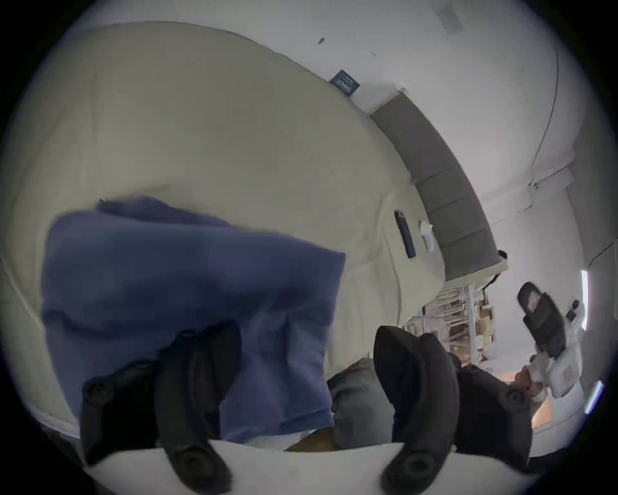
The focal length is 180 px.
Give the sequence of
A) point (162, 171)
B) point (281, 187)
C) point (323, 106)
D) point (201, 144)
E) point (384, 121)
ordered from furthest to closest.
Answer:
point (384, 121) > point (323, 106) > point (281, 187) > point (201, 144) > point (162, 171)

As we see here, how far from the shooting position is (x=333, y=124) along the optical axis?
0.429 meters

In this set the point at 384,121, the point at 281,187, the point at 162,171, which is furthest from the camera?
the point at 384,121

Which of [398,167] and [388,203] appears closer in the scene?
[388,203]

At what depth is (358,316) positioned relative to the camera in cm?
26.2

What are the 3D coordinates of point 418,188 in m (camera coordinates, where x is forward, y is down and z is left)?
(0.769, -0.294, -0.538)

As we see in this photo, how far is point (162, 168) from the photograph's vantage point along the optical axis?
0.406 ft

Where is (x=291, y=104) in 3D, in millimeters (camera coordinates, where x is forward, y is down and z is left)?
(320, -315, 39)

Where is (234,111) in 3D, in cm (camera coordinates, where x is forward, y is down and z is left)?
(20.2, -19.7, 10.8)

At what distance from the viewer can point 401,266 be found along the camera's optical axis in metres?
0.415

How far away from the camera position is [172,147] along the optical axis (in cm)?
13.4

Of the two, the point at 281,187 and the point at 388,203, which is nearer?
the point at 281,187

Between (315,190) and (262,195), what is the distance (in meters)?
0.099

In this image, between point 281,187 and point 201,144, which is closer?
point 201,144

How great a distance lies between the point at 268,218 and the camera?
0.639ft

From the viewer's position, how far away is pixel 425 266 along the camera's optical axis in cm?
55.2

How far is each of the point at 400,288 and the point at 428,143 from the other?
835 mm

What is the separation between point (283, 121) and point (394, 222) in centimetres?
38.3

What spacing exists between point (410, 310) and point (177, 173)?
505 millimetres

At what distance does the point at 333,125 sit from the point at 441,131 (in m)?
1.613

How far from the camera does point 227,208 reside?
163 millimetres

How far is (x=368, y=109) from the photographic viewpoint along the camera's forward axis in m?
0.994

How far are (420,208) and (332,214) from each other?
25.46 inches
